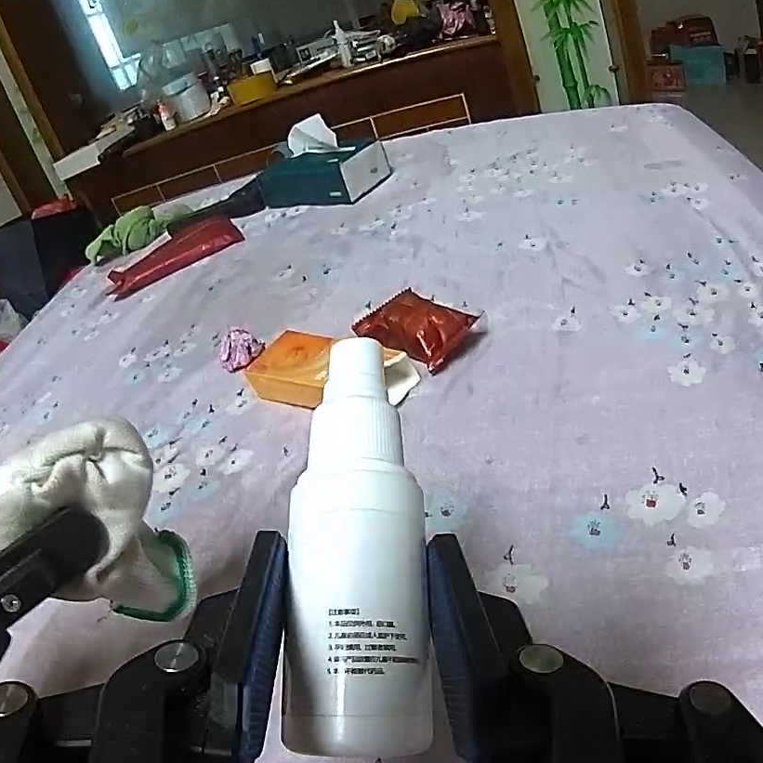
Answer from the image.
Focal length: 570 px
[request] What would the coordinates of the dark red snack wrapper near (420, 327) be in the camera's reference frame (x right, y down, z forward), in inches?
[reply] (1.6, -1.7, 13.2)
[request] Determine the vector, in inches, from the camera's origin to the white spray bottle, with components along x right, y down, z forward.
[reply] (0.1, 2.0, 3.7)
